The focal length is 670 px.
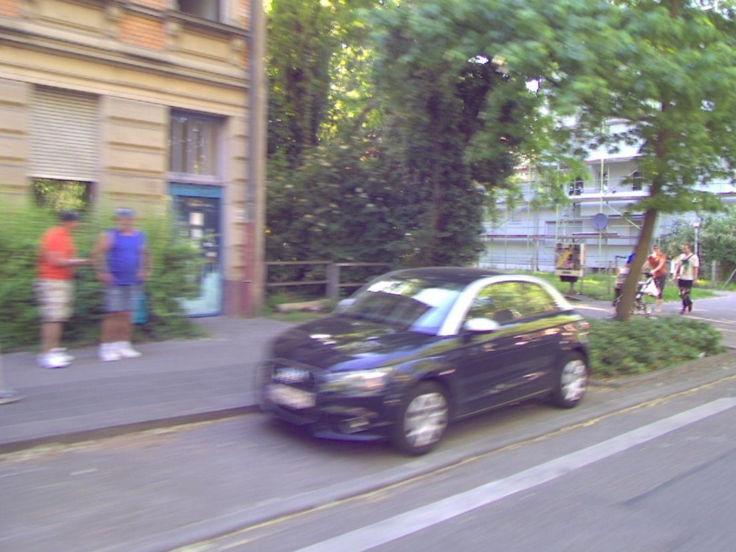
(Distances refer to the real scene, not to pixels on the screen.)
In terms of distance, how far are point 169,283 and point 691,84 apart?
733 centimetres

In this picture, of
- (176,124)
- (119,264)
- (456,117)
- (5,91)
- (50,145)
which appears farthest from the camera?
(456,117)

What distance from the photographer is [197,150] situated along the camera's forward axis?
12.9 m

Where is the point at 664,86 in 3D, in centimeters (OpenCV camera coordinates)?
(359, -224, 840)

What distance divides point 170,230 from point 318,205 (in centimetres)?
606

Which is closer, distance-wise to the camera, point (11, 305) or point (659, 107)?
point (11, 305)

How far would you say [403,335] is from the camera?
5597mm

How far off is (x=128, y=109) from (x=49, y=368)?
488 centimetres

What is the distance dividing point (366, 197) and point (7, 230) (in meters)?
8.69

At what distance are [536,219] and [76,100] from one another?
117 ft

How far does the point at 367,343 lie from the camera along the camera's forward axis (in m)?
5.50

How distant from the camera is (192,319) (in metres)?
11.1

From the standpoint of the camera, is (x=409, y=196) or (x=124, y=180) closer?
(x=124, y=180)

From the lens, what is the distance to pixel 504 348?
6.32 metres

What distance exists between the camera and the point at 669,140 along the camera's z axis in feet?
34.5

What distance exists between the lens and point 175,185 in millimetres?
11316

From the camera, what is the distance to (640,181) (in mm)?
10724

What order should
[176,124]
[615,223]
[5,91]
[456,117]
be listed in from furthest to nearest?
[615,223]
[456,117]
[176,124]
[5,91]

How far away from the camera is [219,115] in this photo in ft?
38.8

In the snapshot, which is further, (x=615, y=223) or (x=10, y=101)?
(x=615, y=223)

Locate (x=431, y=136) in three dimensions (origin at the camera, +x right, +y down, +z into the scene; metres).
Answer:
(1.41, -3.05, 15.19)

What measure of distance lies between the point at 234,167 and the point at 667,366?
751 centimetres

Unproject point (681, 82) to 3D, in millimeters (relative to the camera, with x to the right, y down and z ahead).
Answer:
(3853, -2310, 8544)
